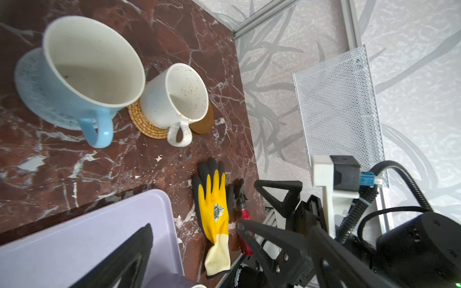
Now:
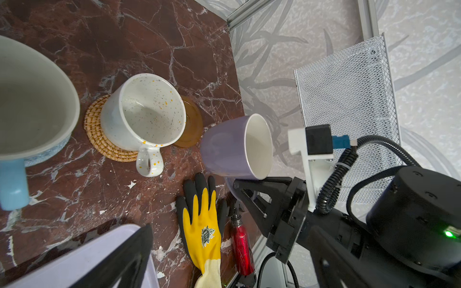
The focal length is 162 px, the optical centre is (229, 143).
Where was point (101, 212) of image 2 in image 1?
[136, 177]
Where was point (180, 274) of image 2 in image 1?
[194, 244]
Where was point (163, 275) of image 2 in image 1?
[181, 241]
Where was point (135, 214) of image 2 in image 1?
[161, 184]
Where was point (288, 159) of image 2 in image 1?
[286, 155]
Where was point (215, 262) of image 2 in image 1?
[224, 236]
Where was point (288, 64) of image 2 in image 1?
[287, 70]
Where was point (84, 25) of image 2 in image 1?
[128, 26]
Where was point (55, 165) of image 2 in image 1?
hidden
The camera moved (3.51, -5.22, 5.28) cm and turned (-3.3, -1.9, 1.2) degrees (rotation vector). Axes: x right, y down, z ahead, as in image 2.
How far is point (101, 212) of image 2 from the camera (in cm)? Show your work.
In image 1: (136, 177)
Lens distortion: small
With the camera's turn undone = (136, 177) rotated by (3.3, 1.9, -1.2) degrees = (145, 169)
Shift in x = 145 - 101 = 44 px
Pixels from centre = 145 - 229 = -84 px
Depth = (focal length * move right - pixels from centre * move ahead) / shift = (162 * 3.51 - (-84) * 5.28) / 44 = (568.62 - (-443.52)) / 44 = 1012.14 / 44 = 23.0 cm
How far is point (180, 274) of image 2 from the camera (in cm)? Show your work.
In image 1: (194, 244)
Lens distortion: small, but non-square pixels can throw off triangulation
Estimated depth: about 31.7 cm
